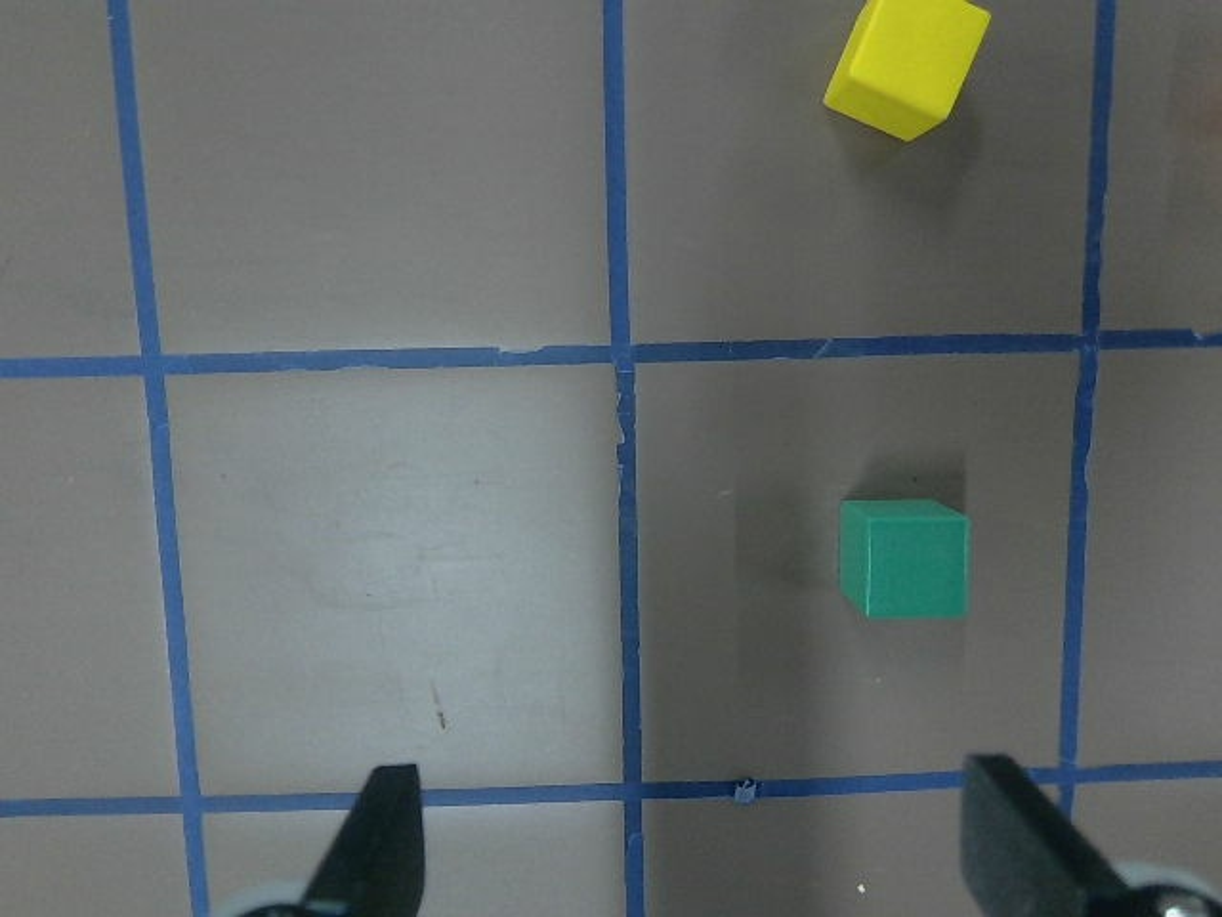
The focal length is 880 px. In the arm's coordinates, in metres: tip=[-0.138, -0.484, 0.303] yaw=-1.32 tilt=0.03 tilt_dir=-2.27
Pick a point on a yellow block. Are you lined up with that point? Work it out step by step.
Yellow block: at (909, 52)
Where the gripper would land: (631, 497)
Error right in the image ~ 0.122 m
Error up in the image ~ 0.205 m
Image right, in the arm's axes = (cos(yaw), sin(yaw)) = (cos(-1.32), sin(-1.32)) = (0.248, -0.969)
Image up, in the arm's axes = (-sin(yaw), cos(yaw)) = (0.969, 0.248)
Move = error right * image right + error up * image up = 0.122 * (0.248, -0.969) + 0.205 * (0.969, 0.248) = (0.229, -0.067) m
Goal = tip + move = (-0.138, -0.484) + (0.229, -0.067) = (0.091, -0.551) m
Length of the move = sqrt(0.229**2 + (-0.067)**2) = 0.239 m
Lined up (within 0.02 m)? 0.239 >= 0.02, so no
